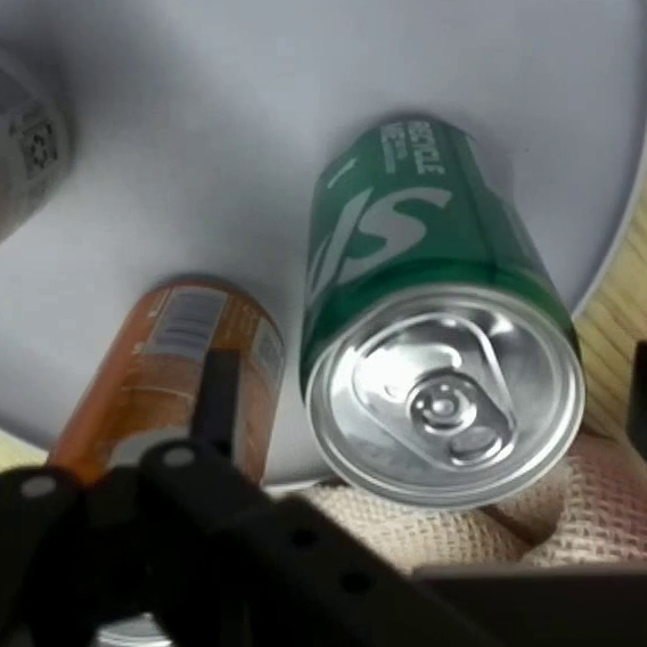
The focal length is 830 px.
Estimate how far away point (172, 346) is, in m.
0.236
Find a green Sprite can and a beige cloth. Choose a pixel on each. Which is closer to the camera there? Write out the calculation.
Green Sprite can: at (441, 222), depth ~ 17.1 cm
Beige cloth: at (607, 506), depth ~ 24.3 cm
Compare the depths: 17.1 < 24.3
Closer: green Sprite can
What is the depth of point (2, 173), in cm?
21.2
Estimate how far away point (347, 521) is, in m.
0.284
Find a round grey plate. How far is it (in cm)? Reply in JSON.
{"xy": [345, 7], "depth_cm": 23.0}
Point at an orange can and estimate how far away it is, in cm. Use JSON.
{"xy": [153, 371], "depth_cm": 22.5}
